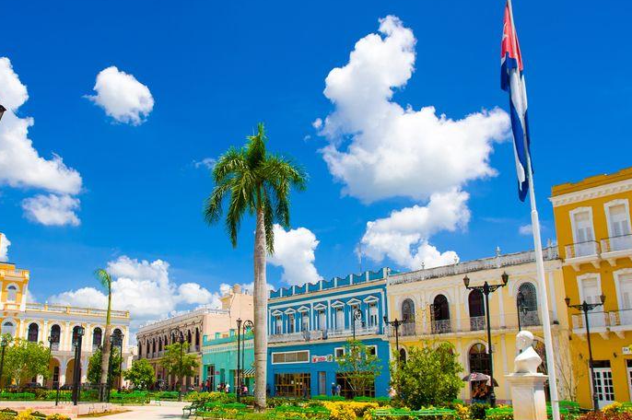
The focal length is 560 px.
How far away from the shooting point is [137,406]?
114 feet

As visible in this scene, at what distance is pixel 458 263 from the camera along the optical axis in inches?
1359

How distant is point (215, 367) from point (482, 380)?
2670cm

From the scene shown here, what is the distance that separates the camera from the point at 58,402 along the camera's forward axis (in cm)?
2737

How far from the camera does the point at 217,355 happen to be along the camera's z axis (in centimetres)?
5082

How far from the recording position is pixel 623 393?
26.6 m

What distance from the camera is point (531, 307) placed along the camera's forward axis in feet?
101

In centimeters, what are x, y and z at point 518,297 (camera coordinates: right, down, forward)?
(1090, 476, 3134)

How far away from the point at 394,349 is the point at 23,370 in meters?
27.1

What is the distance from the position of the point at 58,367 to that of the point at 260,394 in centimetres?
4157

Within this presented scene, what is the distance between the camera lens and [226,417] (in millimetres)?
21870

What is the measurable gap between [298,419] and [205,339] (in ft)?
121

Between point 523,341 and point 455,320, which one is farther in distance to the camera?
point 455,320

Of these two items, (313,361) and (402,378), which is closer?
(402,378)

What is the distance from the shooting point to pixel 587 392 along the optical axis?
27.5 metres

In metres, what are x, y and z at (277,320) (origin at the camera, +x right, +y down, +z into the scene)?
(-3.08, 8.78, 44.44)

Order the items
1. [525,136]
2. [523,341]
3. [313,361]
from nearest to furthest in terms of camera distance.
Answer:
[523,341], [525,136], [313,361]

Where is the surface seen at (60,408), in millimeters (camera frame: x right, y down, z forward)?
(-10718, 8327, 22602)

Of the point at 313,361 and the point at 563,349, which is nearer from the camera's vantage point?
the point at 563,349

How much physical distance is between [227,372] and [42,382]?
652 inches

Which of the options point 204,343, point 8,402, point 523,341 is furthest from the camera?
point 204,343

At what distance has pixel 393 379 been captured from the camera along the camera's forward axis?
2285 centimetres

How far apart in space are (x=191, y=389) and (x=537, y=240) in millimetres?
49094
